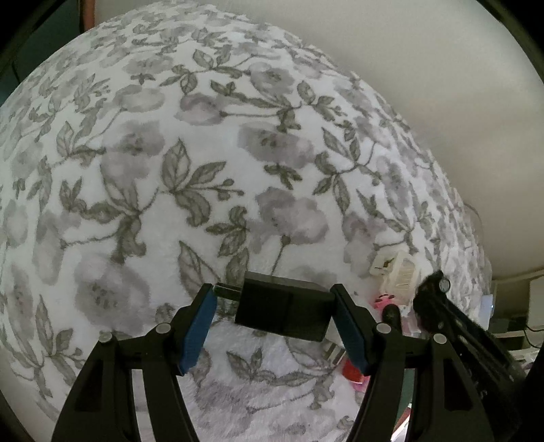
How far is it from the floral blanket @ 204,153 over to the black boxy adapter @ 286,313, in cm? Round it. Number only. 14
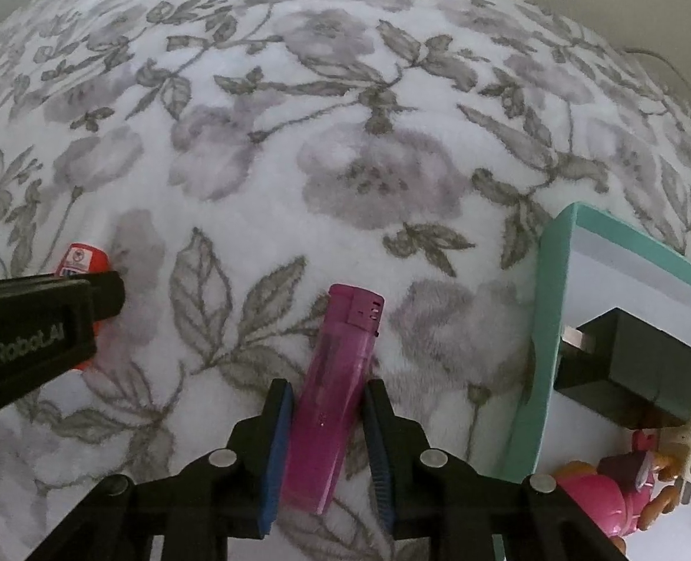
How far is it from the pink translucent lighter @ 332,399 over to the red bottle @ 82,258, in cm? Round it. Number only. 12
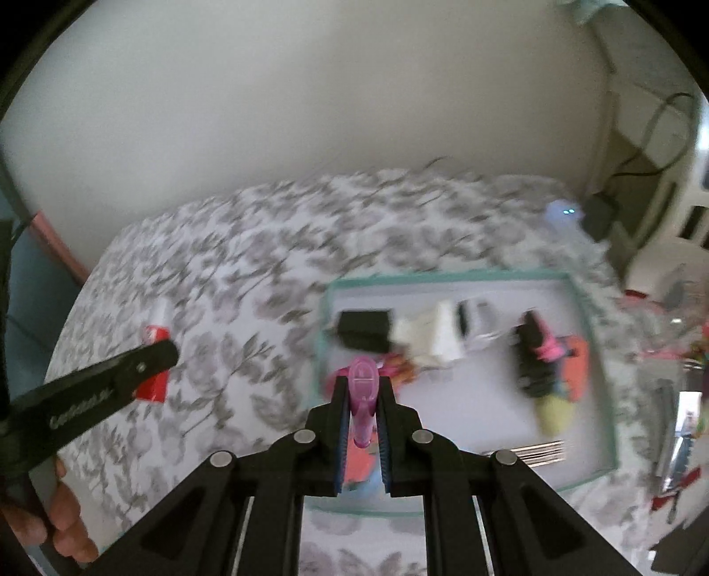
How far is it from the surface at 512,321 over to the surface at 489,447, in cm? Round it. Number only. 14
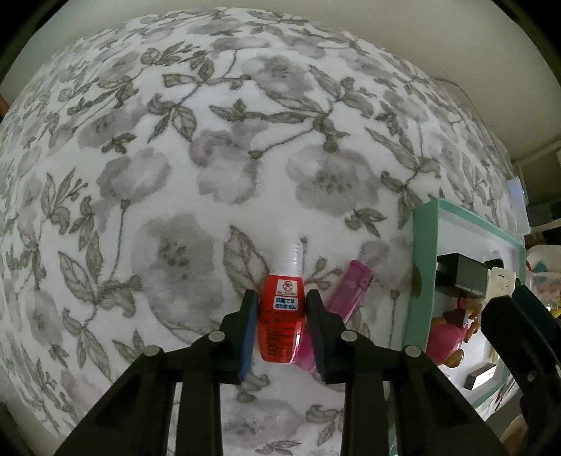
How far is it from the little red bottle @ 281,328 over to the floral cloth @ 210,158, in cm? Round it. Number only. 12
